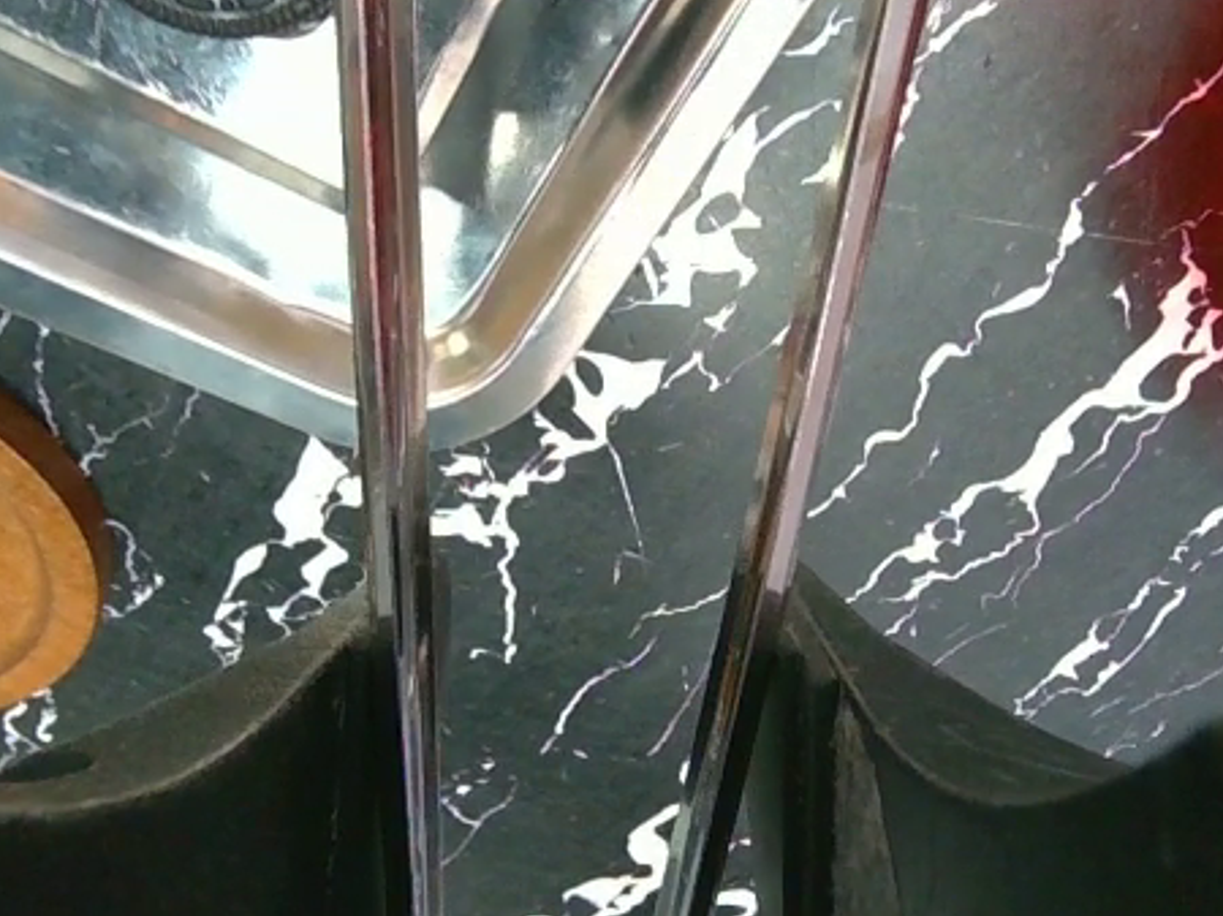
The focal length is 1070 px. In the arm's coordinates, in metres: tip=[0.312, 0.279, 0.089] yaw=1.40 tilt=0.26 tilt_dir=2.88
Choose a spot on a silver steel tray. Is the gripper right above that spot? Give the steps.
Silver steel tray: at (118, 178)
Where the gripper would land: (589, 336)
Offset right in the image ≈ -0.081 m
Offset up in the image ≈ 0.030 m
Image right, in the arm's axes = (cos(yaw), sin(yaw)) = (cos(1.40), sin(1.40)) = (0.170, 0.985)
Image up, in the arm's axes = (-sin(yaw), cos(yaw)) = (-0.985, 0.170)
Move = offset right * image right + offset up * image up = -0.081 * (0.170, 0.985) + 0.030 * (-0.985, 0.170) = (-0.043, -0.075) m
Target = tip + move = (0.312, 0.279) + (-0.043, -0.075) = (0.269, 0.204) m
Length of the move = sqrt((-0.043)^2 + (-0.075)^2) = 0.086 m
Lined up (within 0.02 m)? 0.086 >= 0.02, so no
